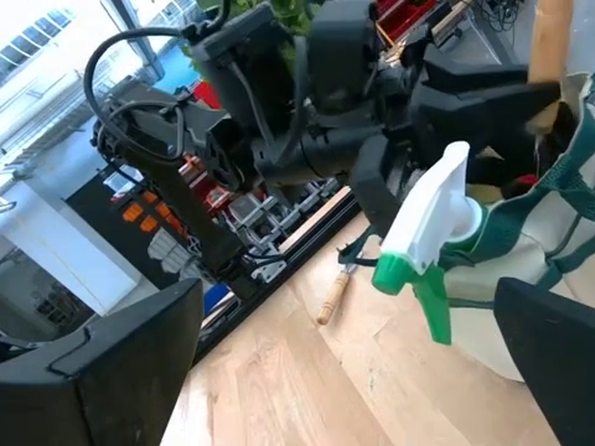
### What distance separates the surface at (6, 269) from the surface at (356, 133)?
214.3 in.

### What distance separates the surface at (384, 196) from the surface at (429, 395)?
8.5 in.

### What distance separates the surface at (60, 352) from the surface at (19, 181)?
213.5 in.

### What's the depth of the surface at (429, 395) in this frame?
13.2 in.

### Between the surface at (356, 133) and the surface at (384, 196), which is at greater depth?
The surface at (356, 133).

### Note to self: check how much farther the surface at (19, 181) is from the camera than the surface at (60, 352).
175.3 in.

### What's the camera's distance to the surface at (367, 27)?
9.4 in.

### what depth is the surface at (6, 269) at
179.3 in.

